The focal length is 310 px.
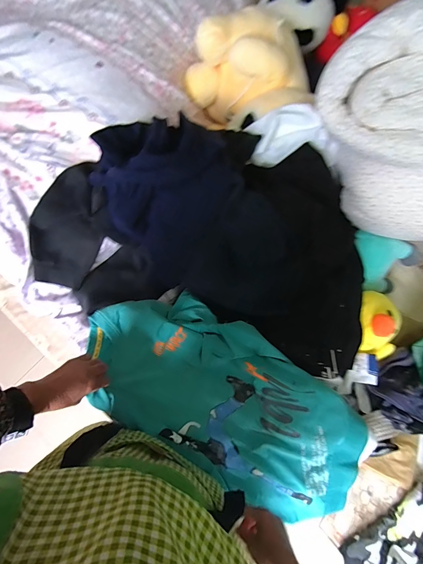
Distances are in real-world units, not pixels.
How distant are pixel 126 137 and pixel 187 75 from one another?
408mm

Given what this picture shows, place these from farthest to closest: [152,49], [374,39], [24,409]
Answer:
1. [152,49]
2. [374,39]
3. [24,409]

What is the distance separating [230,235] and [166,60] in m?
0.50

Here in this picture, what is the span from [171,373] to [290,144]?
584 mm

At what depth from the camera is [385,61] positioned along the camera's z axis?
54.4 centimetres

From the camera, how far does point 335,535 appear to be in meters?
0.64

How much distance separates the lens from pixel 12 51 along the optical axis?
69.2cm

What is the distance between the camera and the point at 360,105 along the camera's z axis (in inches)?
22.56

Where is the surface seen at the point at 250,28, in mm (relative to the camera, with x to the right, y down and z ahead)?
(93, -598, 719)

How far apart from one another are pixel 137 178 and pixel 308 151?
391mm

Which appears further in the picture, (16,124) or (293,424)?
(16,124)

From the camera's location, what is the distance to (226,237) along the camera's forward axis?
0.61 m

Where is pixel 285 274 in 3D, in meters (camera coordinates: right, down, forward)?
(0.152, -0.015, 0.627)

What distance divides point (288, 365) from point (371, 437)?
222 millimetres

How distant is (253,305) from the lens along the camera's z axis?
650 millimetres

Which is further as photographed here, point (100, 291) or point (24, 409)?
point (100, 291)

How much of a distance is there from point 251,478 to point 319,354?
30.6cm

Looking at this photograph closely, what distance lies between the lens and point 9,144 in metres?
0.70

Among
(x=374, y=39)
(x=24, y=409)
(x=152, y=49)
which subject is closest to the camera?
(x=24, y=409)

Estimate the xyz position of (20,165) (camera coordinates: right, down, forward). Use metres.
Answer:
(-0.435, -0.265, 0.696)

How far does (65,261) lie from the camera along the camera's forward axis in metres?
0.72

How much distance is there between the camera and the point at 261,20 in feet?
2.37

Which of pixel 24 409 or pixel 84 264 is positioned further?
pixel 84 264
